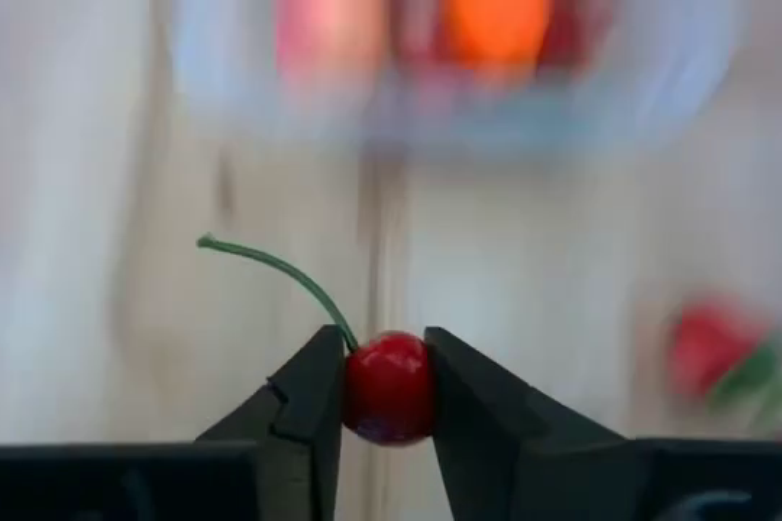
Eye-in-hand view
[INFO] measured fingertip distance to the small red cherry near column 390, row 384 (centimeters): 2.1
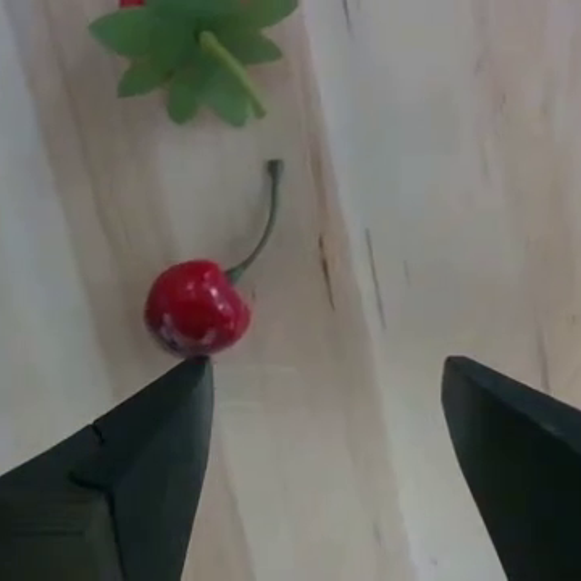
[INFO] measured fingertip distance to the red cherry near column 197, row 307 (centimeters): 4.3
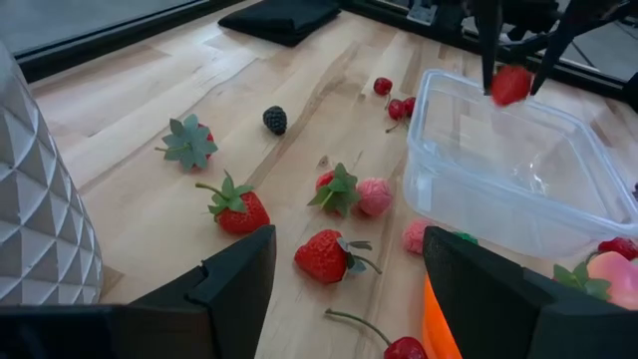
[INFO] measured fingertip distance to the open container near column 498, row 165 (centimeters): 30.3
